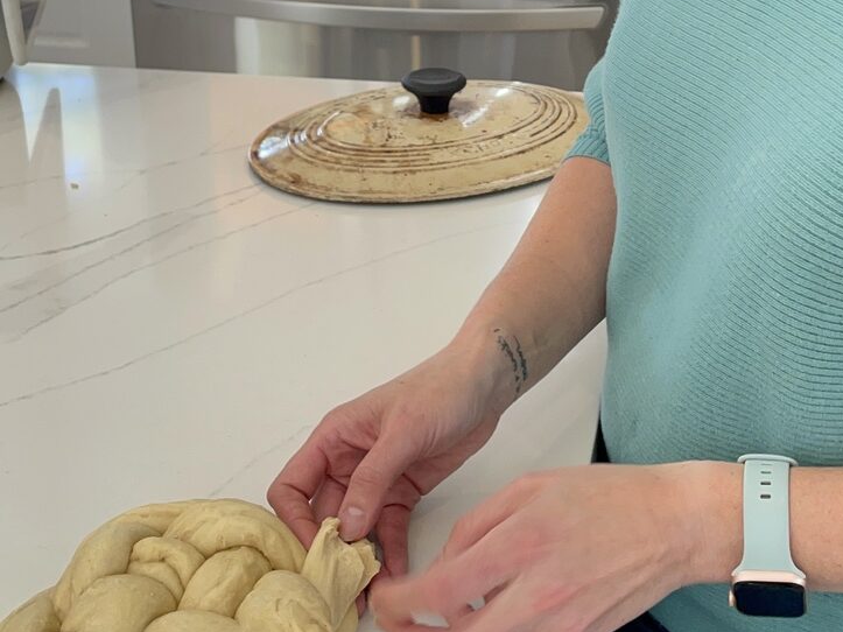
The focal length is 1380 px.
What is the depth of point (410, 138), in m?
1.242
